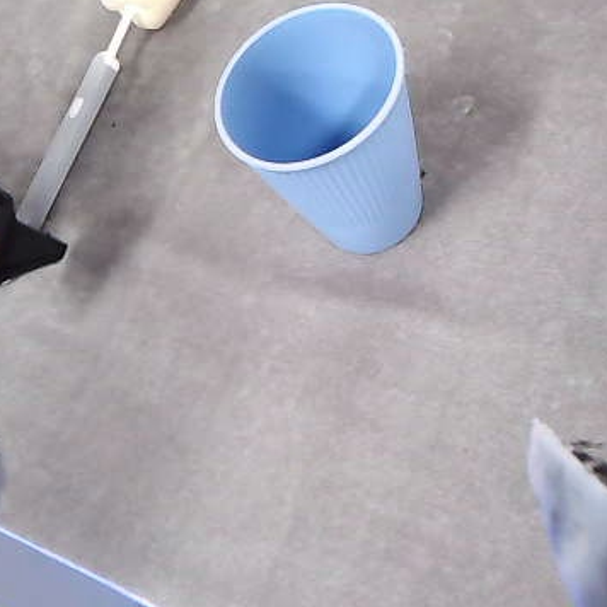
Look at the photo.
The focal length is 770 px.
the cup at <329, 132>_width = 8.0 centimetres.
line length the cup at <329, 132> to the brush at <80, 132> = 19.3 centimetres.
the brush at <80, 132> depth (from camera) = 50.9 centimetres.
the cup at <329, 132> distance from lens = 40.0 centimetres.
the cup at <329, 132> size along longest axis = 11.3 centimetres.
